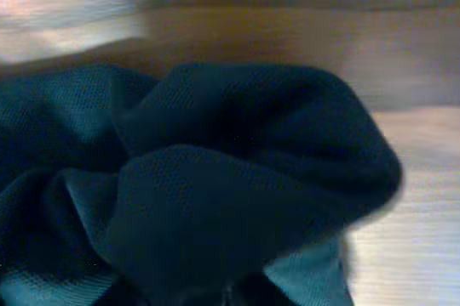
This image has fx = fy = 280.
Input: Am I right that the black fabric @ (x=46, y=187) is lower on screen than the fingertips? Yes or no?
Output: No.
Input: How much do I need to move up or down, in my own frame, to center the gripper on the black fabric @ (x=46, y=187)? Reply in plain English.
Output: That's 2.7 centimeters up, gripper frame.
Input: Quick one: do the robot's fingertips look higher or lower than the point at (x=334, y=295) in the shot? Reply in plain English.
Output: In the shot, the robot's fingertips appear higher than the point at (x=334, y=295).
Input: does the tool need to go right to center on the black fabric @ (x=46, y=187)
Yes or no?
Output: No
